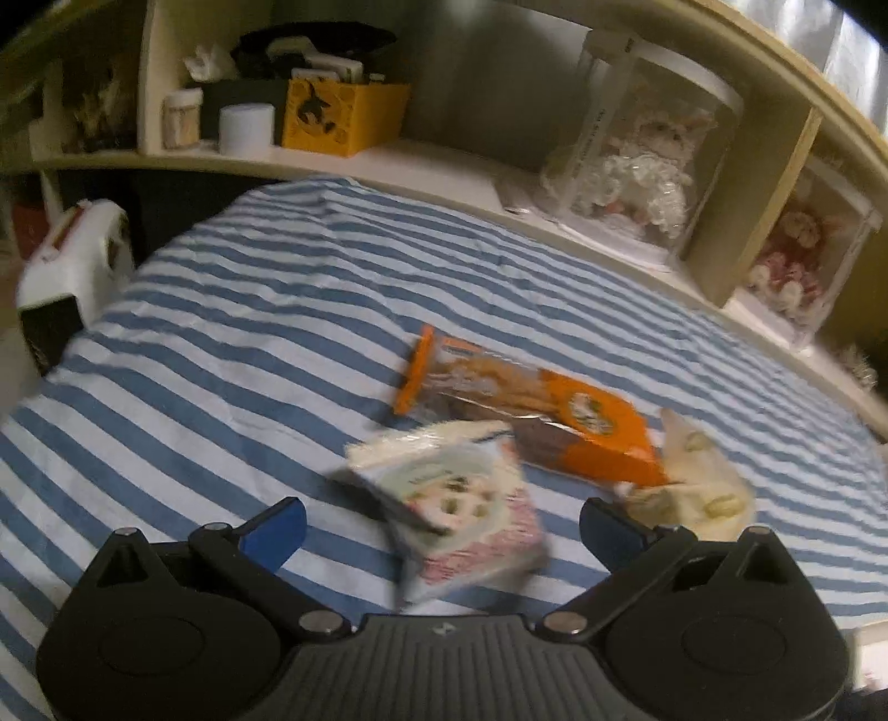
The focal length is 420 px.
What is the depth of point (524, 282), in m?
0.293
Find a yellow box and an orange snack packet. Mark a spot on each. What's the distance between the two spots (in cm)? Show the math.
Yellow box: pixel (334, 118), depth ≈ 38.0 cm
Orange snack packet: pixel (571, 426), depth ≈ 18.3 cm
Gap in the image plane ≈ 38.3 cm
Depth gap = 38.0 − 18.3 = 19.7 cm
Straight-line distance = √(gap in the image plane² + depth gap²) = √(38.3² + 19.7²) = 43.1 cm
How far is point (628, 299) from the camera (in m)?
0.324
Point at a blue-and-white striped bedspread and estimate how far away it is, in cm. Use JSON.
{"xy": [257, 346], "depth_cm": 19.3}
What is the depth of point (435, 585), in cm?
13.6
